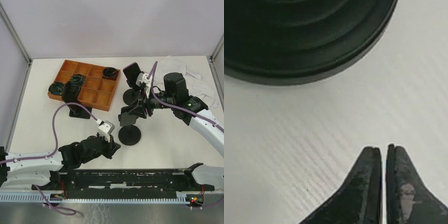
Query: Tell me how far into the scene the surface at (347,98) sits, measured from the camera. I need it in centimeters.
Result: 24.4
Query: Tell me how far into the scene the surface at (333,0) sits, measured from the camera. I need it in centimeters.
Result: 23.5
Query: Tell me how far into the scene the surface at (373,80) sits, measured from the camera. I need it in centimeters.
Result: 25.0
Query: Tell me how far into the scene the surface at (435,106) sits, measured from the camera. I need it in centimeters.
Result: 25.6
Query: Tell me how far into the scene the surface at (266,69) sits, measured from the camera. I need it in centimeters.
Result: 22.3
